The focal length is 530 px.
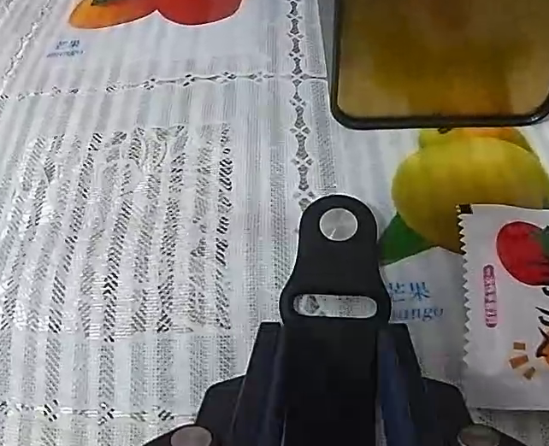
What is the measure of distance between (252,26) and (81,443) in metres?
0.17

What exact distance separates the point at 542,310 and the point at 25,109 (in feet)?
0.63

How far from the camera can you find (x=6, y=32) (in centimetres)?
21.8

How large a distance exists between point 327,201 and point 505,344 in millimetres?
63

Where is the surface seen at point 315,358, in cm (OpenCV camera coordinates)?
(0.9, 3.2, 12.2)

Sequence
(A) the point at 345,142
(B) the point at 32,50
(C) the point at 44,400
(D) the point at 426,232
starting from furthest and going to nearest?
1. (B) the point at 32,50
2. (A) the point at 345,142
3. (D) the point at 426,232
4. (C) the point at 44,400

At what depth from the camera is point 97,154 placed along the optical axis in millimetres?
172

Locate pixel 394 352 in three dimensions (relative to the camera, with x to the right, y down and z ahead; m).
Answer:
(0.024, 0.027, 0.105)

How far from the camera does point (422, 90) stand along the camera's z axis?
6.28 inches

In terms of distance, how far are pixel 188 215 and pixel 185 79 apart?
2.44 inches

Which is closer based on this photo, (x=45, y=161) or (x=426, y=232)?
(x=426, y=232)

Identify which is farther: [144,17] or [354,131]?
[144,17]

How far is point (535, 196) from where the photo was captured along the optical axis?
6.10 inches

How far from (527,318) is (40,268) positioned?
13.9cm

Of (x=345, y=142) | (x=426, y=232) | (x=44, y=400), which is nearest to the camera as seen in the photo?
(x=44, y=400)

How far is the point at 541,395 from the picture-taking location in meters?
0.12

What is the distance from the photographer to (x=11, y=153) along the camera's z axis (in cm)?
17.5

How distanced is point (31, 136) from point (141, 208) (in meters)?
0.06

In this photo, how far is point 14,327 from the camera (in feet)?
0.45

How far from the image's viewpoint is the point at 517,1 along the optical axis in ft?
0.42

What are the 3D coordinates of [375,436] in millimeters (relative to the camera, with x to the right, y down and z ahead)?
(22, 49, 113)

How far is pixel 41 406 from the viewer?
0.12 meters

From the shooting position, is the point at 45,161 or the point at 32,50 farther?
the point at 32,50
